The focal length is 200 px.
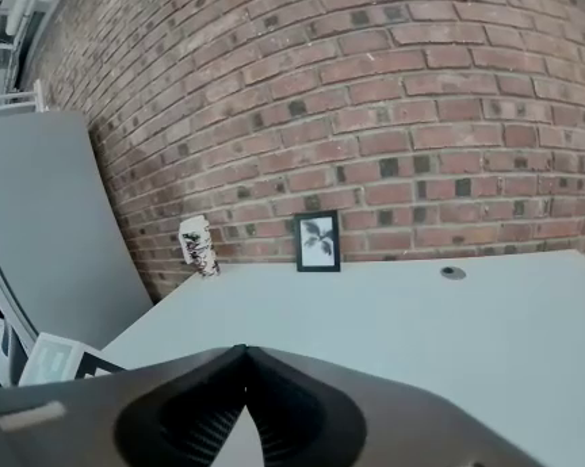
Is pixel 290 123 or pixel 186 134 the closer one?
pixel 290 123

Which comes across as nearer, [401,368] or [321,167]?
[401,368]

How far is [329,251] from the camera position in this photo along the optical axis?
522mm

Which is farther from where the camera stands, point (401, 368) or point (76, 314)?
point (76, 314)

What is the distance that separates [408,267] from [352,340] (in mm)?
265

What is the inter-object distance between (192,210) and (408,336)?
662 millimetres

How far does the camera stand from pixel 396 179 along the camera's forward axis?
0.47m

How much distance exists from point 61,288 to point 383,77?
43.88 inches

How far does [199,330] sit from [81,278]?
1.916ft

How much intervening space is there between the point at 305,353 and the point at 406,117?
0.51m

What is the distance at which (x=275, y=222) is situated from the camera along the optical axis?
57.8 cm

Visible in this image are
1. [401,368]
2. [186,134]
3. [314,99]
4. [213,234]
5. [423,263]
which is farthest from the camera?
[213,234]

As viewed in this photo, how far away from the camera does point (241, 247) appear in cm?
63.6

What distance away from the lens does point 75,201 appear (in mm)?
490

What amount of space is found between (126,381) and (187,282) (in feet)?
2.00

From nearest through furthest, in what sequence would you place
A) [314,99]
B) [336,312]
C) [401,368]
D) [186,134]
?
[401,368], [336,312], [314,99], [186,134]

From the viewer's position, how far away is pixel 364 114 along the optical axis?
43.3cm

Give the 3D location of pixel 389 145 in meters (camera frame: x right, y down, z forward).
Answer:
(0.222, -0.196, 0.446)

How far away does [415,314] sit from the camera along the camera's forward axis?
13.39 inches

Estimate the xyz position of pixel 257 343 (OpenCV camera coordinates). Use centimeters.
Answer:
(-5.5, 19.3, 32.7)

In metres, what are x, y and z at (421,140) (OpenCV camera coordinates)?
(0.293, -0.207, 0.424)

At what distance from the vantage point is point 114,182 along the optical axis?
2.210 feet

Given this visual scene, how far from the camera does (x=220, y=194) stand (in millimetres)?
585
